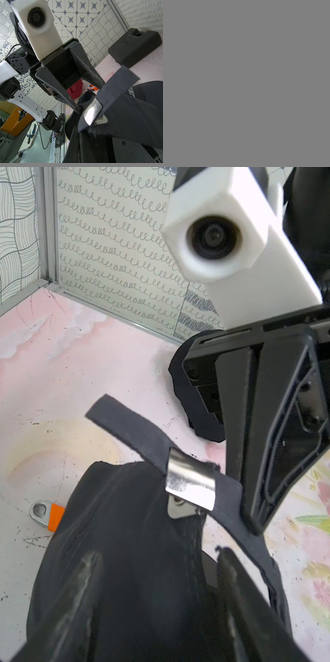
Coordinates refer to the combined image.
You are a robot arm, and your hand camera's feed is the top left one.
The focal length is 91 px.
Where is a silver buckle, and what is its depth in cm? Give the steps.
Location: (92, 113)
Opposite edges: (85, 120), (98, 100)
Size in the image = √((98 − 85)² + (120 − 100)²) = 24 px
Real size ≈ 2.1 cm
Distance from the camera = focal length × real size ÷ size in the image = 91 × 2.1 ÷ 24 = 8.0 cm
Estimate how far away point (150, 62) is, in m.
0.40
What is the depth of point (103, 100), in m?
0.07
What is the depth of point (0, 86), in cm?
37.3
